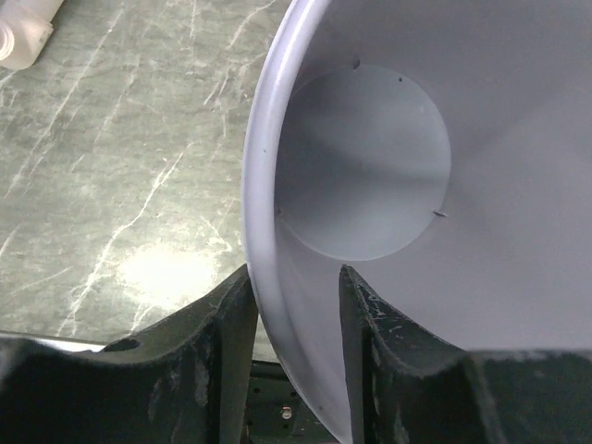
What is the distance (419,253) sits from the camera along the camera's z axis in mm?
384

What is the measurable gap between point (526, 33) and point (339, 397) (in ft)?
0.78

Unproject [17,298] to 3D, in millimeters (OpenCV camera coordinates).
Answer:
(-266, 73, 391)

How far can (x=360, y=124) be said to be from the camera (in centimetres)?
39.2

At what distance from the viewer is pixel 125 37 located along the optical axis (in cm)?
35.9

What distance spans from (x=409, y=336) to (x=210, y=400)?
42 millimetres

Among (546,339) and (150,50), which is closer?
(546,339)

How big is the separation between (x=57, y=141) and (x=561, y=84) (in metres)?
0.40

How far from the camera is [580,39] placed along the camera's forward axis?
0.21 m

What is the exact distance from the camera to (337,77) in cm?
37.8

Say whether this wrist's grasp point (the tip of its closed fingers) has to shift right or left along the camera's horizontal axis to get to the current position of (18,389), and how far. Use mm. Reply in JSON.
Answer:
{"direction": "left", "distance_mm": 25}

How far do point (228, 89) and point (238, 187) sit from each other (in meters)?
0.09

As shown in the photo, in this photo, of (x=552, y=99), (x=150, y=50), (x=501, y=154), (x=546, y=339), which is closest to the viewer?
(x=546, y=339)

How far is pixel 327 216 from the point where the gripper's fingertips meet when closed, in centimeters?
26.0

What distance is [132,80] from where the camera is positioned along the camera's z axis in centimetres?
36.7

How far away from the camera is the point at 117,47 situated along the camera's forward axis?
0.36 meters

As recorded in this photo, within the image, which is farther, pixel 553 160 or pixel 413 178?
pixel 413 178

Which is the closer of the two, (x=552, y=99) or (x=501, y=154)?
(x=552, y=99)

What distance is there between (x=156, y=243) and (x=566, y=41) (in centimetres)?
36.3

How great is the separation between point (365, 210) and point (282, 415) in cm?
24.5

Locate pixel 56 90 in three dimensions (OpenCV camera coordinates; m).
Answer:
(-0.211, -0.116, 0.361)

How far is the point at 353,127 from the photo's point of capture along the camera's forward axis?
392mm

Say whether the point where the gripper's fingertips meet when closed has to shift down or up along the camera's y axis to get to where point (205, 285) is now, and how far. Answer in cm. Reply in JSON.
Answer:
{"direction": "down", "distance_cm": 4.6}

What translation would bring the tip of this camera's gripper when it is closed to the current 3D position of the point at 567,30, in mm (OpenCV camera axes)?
(152, -127, 67)

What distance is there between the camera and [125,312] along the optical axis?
1.334 feet

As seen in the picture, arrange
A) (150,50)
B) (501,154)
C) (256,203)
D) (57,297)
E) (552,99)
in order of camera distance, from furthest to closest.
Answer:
(57,297)
(150,50)
(501,154)
(552,99)
(256,203)

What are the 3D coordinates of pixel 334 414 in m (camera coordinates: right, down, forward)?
(0.013, 0.066, 0.135)
